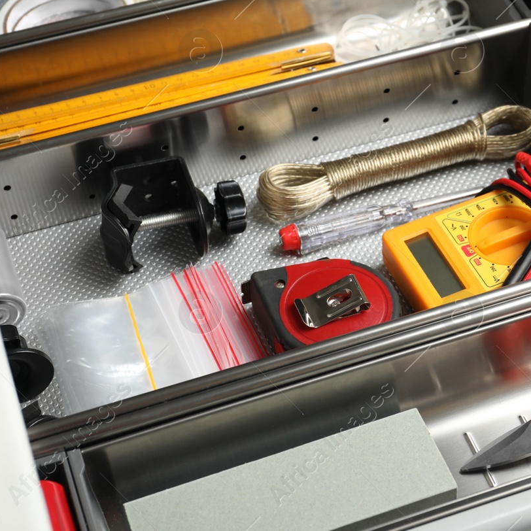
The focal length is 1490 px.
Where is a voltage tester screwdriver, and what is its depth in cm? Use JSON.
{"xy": [359, 222], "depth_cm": 78.7}
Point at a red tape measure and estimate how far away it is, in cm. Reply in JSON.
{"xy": [318, 301], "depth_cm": 72.1}
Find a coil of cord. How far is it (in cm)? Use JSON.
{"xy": [392, 163], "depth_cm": 79.7}
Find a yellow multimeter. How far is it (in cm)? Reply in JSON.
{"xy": [479, 246], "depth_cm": 75.7}
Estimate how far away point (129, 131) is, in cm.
77.5
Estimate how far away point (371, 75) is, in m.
0.81
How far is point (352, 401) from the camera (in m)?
0.70
